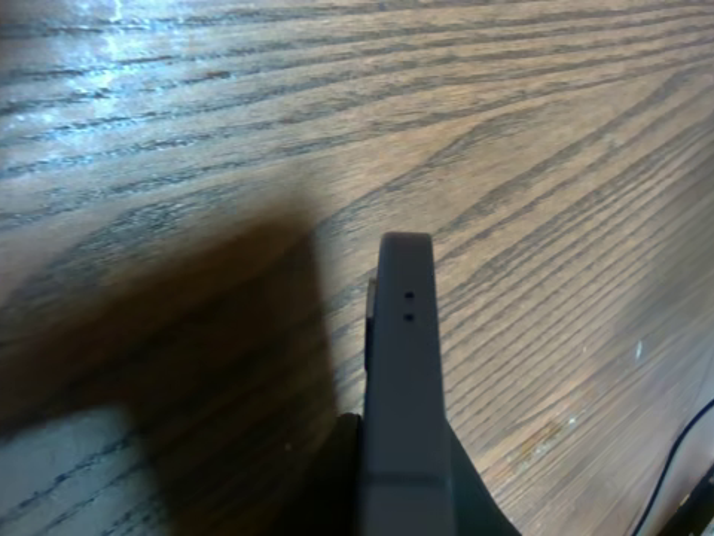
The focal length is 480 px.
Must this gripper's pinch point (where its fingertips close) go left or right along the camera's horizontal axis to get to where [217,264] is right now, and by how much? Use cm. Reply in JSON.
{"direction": "left", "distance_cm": 2.9}

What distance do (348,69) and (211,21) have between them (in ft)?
0.085

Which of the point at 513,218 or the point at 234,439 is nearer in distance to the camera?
the point at 234,439

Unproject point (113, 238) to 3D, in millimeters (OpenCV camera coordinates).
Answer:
(-37, -4, 76)

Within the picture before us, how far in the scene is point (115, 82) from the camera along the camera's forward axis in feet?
0.226

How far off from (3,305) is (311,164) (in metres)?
0.053

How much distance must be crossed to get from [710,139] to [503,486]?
6.83 inches

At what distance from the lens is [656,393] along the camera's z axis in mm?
291

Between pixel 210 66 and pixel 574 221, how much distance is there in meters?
0.126

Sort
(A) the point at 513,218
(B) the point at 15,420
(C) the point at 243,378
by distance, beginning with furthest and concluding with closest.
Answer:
(A) the point at 513,218 > (C) the point at 243,378 > (B) the point at 15,420

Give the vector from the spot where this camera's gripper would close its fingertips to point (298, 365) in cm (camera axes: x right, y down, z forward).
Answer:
(-1.7, -1.2, 1.3)

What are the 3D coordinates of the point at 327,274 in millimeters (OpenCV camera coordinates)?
(-6, 1, 104)

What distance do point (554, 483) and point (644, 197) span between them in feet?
0.479

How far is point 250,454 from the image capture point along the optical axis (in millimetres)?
109

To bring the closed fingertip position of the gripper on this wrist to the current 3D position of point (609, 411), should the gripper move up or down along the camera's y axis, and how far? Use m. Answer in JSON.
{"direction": "down", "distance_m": 0.042}

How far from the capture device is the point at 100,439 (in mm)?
87

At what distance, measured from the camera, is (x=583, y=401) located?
21.9cm

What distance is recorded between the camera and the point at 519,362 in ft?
0.554

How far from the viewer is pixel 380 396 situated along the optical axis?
0.066 meters

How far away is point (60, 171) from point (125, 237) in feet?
0.042

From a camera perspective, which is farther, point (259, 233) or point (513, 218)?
point (513, 218)

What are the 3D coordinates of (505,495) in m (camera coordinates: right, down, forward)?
(0.064, 0.098, 0.204)

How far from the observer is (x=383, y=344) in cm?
7.2

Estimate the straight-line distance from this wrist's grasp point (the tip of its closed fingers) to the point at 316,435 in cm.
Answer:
2.9

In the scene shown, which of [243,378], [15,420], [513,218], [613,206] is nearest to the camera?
[15,420]

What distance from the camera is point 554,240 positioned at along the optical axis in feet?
0.502

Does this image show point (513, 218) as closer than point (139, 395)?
No
